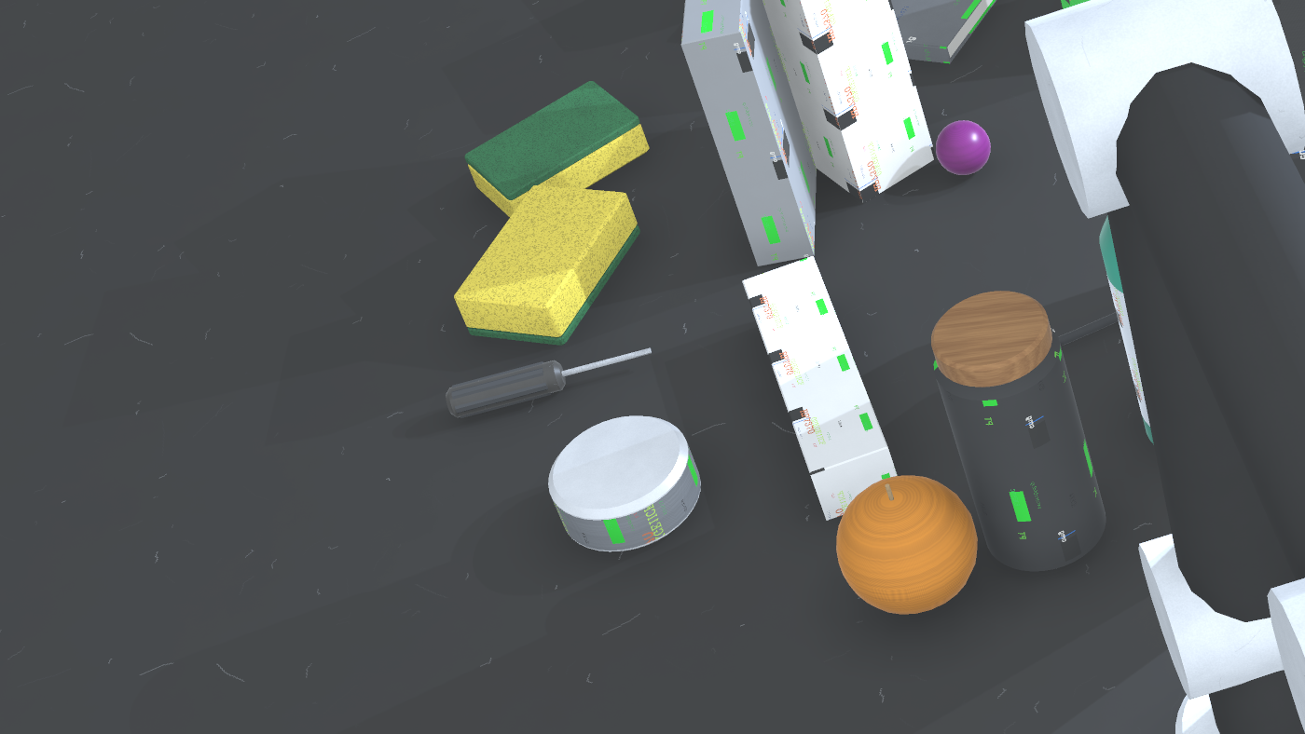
### Straight-line distance, the can at pixel (625, 483) to the screwdriver at pixel (516, 386)?
0.15 meters.

### Straight-line distance, the ball at pixel (963, 147) to point (30, 68)?
0.84 meters.

### Straight-line distance, point (1272, 9) to the sponge at pixel (547, 265)?
0.87 meters.

### Straight-line distance, point (678, 83) to point (502, 54)?
0.16 meters.

### Straight-line distance, point (1212, 662) to point (828, 57)?
0.59 meters.

### Am I right that the screwdriver at pixel (516, 386) is closer to the camera than point (1009, 356), or not? Write 1 for yes and 0 for no.
0

### Depth to point (502, 54), please.
2.12 meters.

